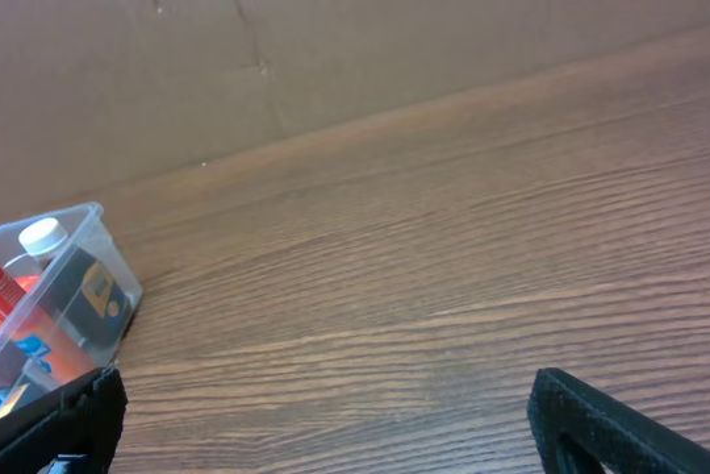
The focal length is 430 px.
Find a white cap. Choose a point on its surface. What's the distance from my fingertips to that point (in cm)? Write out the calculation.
Where the fingertips would meet: at (320, 392), depth ≈ 9.5 cm
White cap: at (42, 237), depth ≈ 32.9 cm
Forward = object depth - fingertip depth = 32.9 - 9.5 = 23.4 cm
Right of the fingertips ≈ -21.6 cm
Down from the fingertips ≈ -3.3 cm
Distance = sqrt(forward^2 + right^2 + down^2) = sqrt(23.4^2 + (-21.6)^2 + (-3.3)^2) = 32.0 cm
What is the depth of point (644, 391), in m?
0.225
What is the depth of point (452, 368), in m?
0.268
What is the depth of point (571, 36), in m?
0.523
